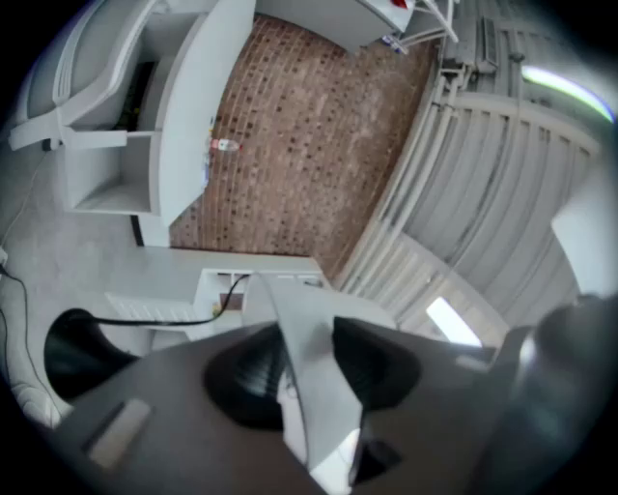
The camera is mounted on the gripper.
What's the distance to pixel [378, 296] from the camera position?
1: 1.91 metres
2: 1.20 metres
1
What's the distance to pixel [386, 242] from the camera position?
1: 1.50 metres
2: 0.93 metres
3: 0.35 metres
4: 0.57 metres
1
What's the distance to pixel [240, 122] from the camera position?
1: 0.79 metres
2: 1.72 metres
1
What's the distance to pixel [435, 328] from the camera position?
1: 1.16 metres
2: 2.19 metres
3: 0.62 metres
1
